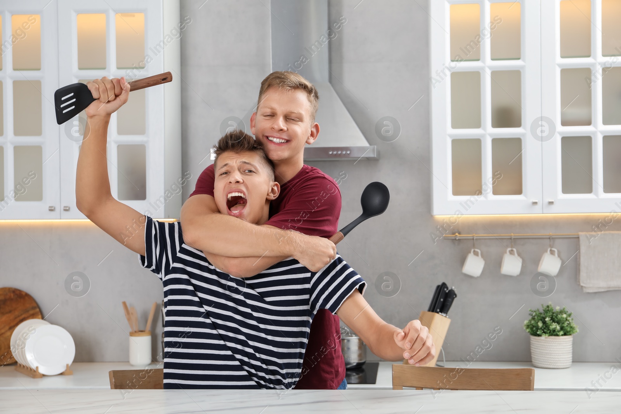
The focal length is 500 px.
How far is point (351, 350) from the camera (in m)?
2.064
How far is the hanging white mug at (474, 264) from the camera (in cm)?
222.9
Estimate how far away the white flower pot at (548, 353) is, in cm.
208.6
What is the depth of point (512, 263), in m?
2.209
